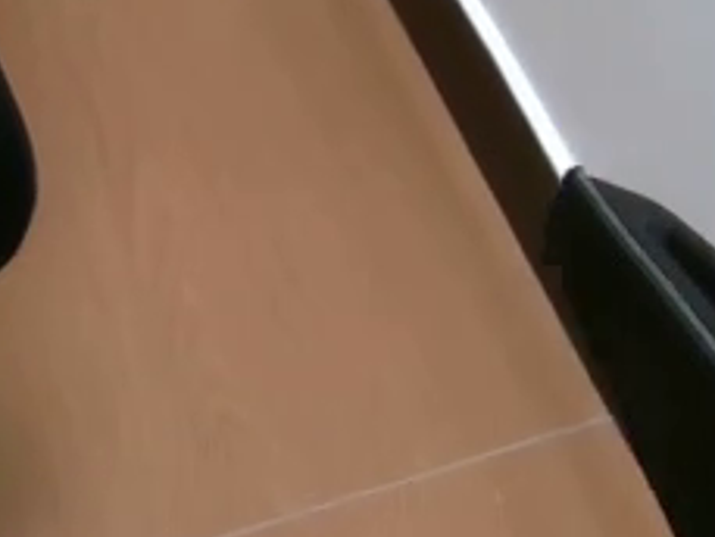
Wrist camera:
In this picture, how far from the camera is the spot at (167,438)?
Answer: about 77.2 centimeters
What's the camera depth reading for the spot at (435,110)?
Answer: about 98.2 centimeters
Give me the direct distance from the spot at (176,135) to the spot at (163,435).
Answer: about 27.8 centimeters
Give me the range from the camera to the spot at (188,51).
Answer: about 94.3 centimeters
Where along the depth axis is the spot at (198,513), counting from the camera?
Answer: about 75.3 centimeters
Check which of the spot at (176,135) and the spot at (163,435) is farther from the camera.
Answer: the spot at (176,135)
What is the depth value of the spot at (454,185)?
Answer: about 94.7 centimeters
In three-dimensional space, how far apart are the spot at (167,438) and the spot at (454,185)?
Answer: about 35.2 centimeters
